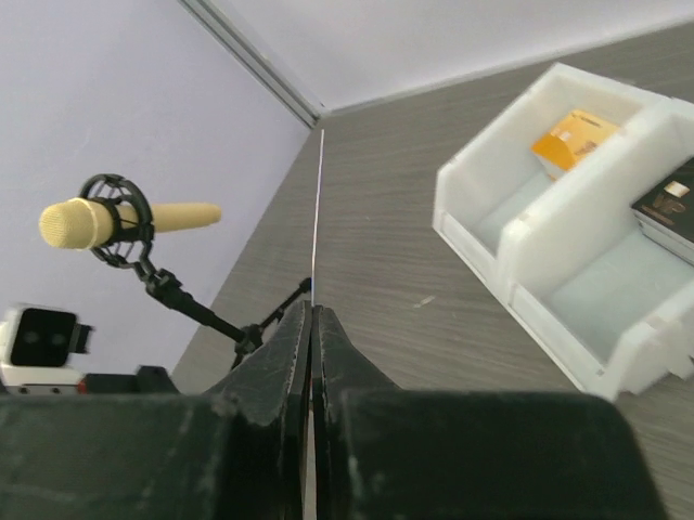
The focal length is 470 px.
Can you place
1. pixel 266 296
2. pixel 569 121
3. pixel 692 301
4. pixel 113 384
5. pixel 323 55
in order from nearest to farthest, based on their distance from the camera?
pixel 692 301, pixel 113 384, pixel 569 121, pixel 266 296, pixel 323 55

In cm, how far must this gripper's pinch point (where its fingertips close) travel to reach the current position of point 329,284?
45.6

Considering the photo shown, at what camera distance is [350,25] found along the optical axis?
69.0 centimetres

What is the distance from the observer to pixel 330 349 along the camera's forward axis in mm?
102

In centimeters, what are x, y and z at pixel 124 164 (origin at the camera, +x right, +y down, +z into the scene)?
(-35.8, -15.4, 73.0)

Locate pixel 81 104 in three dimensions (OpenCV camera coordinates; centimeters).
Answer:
(-40.3, -23.6, 68.4)

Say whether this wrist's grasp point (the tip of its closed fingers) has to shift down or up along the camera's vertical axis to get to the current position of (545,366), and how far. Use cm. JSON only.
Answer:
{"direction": "down", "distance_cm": 6.5}

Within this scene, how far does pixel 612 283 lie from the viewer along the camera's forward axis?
369 mm

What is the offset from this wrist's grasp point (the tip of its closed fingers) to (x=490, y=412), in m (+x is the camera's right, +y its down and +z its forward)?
(0.022, -0.006, -0.115)

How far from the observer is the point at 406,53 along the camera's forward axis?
0.690 m

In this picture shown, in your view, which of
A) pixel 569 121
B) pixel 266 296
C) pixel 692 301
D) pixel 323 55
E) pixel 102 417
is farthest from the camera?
pixel 323 55

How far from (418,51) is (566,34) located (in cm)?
20.0

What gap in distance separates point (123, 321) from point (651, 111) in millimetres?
736

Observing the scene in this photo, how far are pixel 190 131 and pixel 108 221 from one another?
0.408 metres

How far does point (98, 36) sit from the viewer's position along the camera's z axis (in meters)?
0.690

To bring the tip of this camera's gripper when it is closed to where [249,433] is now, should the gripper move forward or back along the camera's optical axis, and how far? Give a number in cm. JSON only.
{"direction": "back", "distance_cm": 10.7}

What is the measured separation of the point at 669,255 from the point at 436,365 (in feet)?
0.658

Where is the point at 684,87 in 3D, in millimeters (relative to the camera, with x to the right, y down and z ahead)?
(295, -151, 425)

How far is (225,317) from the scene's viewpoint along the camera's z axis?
73.1cm

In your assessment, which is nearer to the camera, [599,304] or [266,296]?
[599,304]

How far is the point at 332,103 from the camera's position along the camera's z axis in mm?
886

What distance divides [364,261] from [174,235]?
1.260ft

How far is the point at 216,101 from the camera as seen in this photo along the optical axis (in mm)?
821

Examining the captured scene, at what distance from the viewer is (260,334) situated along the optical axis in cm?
54.6

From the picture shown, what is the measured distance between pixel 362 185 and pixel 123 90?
41.3cm

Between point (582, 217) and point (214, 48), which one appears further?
point (214, 48)

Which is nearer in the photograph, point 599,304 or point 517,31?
point 599,304
